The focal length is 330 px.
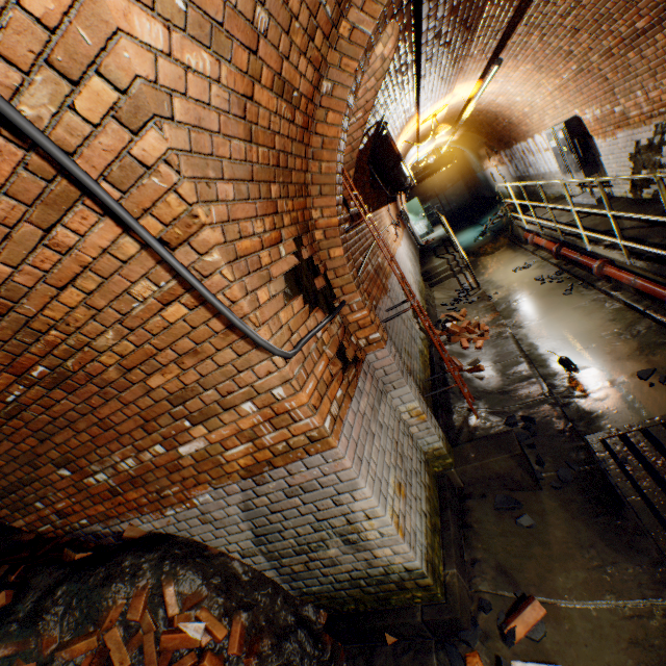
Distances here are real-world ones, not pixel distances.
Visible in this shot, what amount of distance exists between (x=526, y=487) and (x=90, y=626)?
13.0 ft

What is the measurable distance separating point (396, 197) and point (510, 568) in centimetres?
1419

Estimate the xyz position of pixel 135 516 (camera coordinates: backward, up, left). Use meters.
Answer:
(-2.99, -1.65, 1.77)

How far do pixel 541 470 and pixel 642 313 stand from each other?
330 centimetres

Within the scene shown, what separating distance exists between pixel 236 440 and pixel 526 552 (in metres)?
2.69

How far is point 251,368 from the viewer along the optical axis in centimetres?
198

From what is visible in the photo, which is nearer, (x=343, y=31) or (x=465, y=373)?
(x=343, y=31)

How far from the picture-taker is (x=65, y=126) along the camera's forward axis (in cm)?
110

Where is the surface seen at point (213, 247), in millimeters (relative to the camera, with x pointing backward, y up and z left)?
(-1519, 392, 543)

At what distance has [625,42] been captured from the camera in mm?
4602

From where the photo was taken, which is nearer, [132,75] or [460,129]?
[132,75]

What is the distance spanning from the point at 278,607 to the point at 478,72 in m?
9.33

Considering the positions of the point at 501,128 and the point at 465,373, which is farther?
the point at 501,128

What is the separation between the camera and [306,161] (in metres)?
2.64

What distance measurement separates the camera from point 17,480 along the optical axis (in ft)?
10.0

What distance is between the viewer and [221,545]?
289 cm

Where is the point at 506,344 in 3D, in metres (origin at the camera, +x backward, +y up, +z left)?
(-6.19, -0.22, -3.22)

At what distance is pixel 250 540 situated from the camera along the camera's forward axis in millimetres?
2766

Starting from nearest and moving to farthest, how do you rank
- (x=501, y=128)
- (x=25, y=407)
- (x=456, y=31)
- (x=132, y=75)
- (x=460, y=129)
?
(x=132, y=75), (x=25, y=407), (x=456, y=31), (x=501, y=128), (x=460, y=129)

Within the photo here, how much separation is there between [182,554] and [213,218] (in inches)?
110

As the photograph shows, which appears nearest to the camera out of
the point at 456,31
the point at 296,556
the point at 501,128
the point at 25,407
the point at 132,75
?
the point at 132,75

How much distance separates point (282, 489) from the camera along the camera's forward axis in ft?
7.95

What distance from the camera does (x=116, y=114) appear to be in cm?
110
